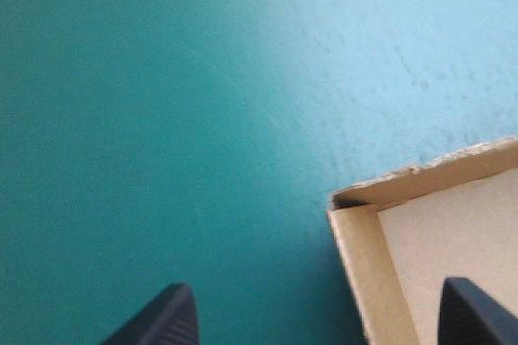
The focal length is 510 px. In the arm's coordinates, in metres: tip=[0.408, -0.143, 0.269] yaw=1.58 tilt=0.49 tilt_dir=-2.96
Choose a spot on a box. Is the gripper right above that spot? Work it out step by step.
Box: at (502, 239)
Where the gripper would land: (347, 272)
Error right in the picture: about 0.086 m
Error up in the picture: about 0.016 m
Picture right, in the arm's axes = (cos(yaw), sin(yaw)) = (cos(1.58), sin(1.58)) = (-0.009, 1.000)
Picture up, in the arm's axes = (-sin(yaw), cos(yaw)) = (-1.000, -0.009)
Move = error right * picture right + error up * picture up = 0.086 * (-0.009, 1.000) + 0.016 * (-1.000, -0.009) = (-0.017, 0.086) m
Target = tip + move = (0.408, -0.143) + (-0.017, 0.086) = (0.391, -0.057) m
Length of the move = sqrt((-0.017)^2 + 0.086^2) = 0.088 m
Lined up (within 0.02 m)? 0.088 >= 0.02, so no
